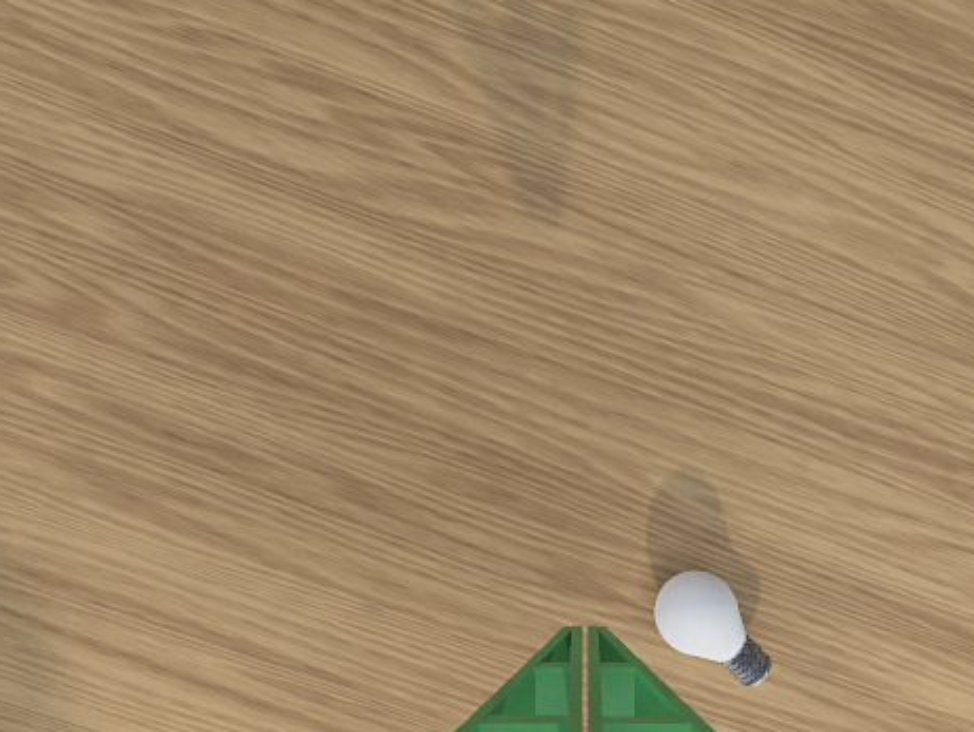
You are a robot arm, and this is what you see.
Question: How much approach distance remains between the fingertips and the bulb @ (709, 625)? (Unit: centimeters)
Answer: approximately 4cm

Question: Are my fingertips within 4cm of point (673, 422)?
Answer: nope

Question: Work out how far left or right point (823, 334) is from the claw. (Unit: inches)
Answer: 3in to the right

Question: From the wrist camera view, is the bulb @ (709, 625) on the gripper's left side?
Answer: nope

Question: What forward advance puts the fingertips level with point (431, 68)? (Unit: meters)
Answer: approximately 0.07m

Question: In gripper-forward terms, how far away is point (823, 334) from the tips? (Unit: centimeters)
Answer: approximately 7cm

